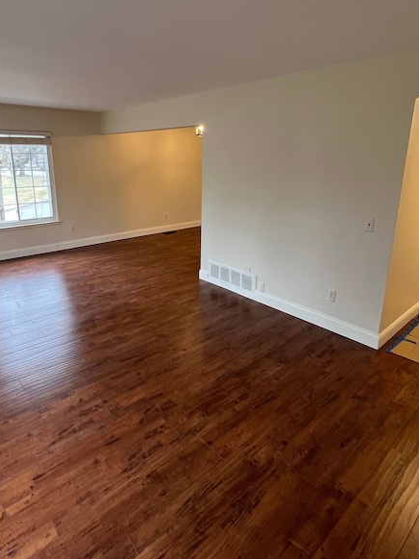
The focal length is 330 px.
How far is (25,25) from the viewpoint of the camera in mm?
1690

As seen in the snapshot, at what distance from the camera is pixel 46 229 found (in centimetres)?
557

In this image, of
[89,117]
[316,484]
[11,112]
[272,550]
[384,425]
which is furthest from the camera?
[89,117]

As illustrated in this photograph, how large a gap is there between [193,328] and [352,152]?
2197 mm

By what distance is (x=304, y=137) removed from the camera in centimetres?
315

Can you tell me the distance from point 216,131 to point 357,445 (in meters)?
3.28

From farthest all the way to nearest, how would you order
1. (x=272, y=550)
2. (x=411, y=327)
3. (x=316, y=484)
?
(x=411, y=327) → (x=316, y=484) → (x=272, y=550)

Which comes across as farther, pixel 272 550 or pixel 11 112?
pixel 11 112

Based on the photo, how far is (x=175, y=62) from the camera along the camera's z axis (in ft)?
8.26

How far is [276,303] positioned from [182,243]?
3058 mm

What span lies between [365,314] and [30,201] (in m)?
5.19

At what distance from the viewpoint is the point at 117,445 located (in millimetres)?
2133

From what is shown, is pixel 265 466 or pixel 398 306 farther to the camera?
pixel 398 306

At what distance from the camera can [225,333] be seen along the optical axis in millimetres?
3411

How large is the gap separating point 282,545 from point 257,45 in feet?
9.34

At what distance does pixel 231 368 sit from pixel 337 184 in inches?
73.7

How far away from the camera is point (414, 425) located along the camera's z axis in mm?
2448

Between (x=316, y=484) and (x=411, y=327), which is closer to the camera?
(x=316, y=484)

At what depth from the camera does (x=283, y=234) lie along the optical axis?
360cm

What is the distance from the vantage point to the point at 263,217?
372 centimetres

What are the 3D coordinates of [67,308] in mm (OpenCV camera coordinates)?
(-1643, 314, 3766)

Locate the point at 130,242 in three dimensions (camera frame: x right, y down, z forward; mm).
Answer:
(-1605, -774, 6492)

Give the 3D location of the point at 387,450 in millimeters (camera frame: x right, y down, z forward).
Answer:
(1030, 981, 2233)
